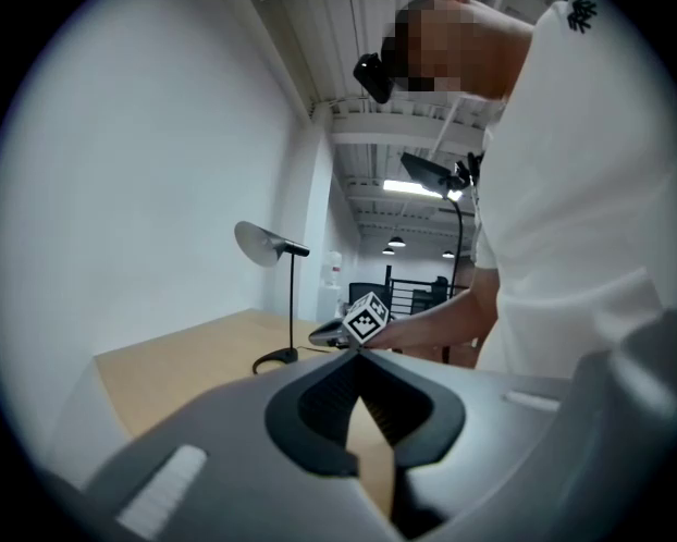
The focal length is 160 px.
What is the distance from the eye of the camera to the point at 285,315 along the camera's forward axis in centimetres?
134.9

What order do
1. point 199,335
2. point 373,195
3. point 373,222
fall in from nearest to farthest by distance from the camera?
point 199,335 → point 373,195 → point 373,222

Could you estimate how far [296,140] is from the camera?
130.5cm

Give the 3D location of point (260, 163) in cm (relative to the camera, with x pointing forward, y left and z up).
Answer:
(97.2, 54.7, 74.6)

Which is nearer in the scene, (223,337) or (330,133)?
(223,337)

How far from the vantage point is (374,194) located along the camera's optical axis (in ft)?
10.294

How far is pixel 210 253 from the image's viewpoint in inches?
29.53

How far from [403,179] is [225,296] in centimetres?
321.6

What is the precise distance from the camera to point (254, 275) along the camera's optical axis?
111.1 cm

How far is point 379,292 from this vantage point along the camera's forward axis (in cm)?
164.0

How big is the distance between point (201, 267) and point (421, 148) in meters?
2.761

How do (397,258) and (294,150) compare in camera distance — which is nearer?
(294,150)

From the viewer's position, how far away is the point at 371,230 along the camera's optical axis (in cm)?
425.7

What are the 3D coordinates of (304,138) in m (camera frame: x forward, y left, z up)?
(1.323, 0.340, 1.276)

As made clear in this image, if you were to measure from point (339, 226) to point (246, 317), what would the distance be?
2.600 metres

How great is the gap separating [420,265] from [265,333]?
4.109 meters

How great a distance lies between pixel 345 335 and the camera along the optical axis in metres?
0.389
